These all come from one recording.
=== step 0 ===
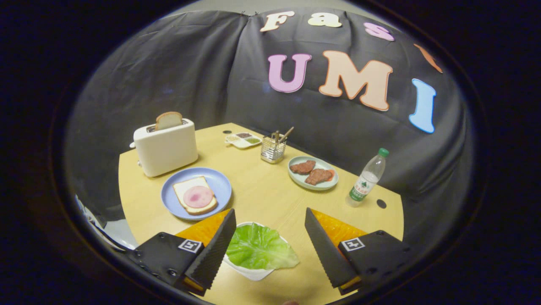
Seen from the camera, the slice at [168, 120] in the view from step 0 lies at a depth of 33.1 cm.
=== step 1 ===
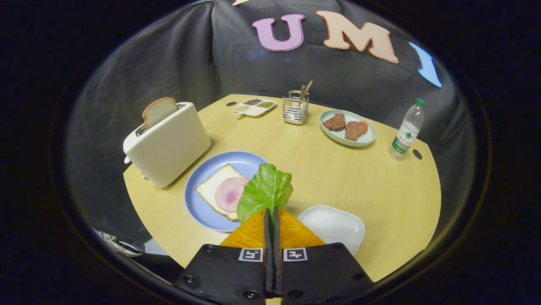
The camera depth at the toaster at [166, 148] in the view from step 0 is 34.0 cm.
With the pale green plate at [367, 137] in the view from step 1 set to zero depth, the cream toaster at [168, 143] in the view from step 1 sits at -11.5 cm.
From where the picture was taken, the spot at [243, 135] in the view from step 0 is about 75.7 cm away.
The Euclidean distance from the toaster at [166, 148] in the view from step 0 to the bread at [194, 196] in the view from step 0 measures 19.9 cm.
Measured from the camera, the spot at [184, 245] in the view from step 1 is 19.3 cm away.
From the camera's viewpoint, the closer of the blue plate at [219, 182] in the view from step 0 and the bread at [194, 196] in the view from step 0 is the bread.
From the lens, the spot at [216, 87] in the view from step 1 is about 82.3 cm away.
